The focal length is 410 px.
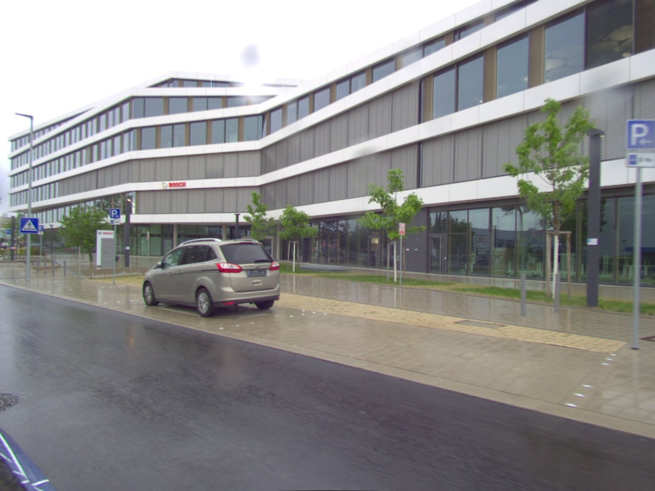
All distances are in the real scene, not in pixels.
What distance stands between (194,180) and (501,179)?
133 ft

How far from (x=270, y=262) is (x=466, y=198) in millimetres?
17656

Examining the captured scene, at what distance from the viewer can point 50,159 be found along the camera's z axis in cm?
7794

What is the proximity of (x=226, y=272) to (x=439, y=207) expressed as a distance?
20974 mm

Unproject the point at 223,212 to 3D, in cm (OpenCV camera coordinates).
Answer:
(-1293, -398, 5078)

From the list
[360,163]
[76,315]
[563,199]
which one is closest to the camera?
[76,315]

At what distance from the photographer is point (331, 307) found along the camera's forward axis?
1001 cm

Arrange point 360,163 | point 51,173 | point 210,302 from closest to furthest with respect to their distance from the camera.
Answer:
point 210,302
point 360,163
point 51,173

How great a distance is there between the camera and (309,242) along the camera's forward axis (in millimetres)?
42527

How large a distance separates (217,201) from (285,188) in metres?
11.8

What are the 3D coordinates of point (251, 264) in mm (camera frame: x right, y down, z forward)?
(-1633, 401, 8775)

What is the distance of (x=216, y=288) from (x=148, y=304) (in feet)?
10.9

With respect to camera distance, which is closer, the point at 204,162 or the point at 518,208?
the point at 518,208

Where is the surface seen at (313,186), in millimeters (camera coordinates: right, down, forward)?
(-1287, -5454, 38747)

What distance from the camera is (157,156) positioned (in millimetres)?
54049

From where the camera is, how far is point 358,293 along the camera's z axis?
519 inches

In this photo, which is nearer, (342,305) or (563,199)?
(342,305)

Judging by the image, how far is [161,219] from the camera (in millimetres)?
53708

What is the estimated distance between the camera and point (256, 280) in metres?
8.81

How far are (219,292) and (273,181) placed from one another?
3764 cm

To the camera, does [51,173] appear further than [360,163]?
Yes

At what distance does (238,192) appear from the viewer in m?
50.0

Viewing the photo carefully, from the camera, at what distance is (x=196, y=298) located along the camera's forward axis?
9.01 meters
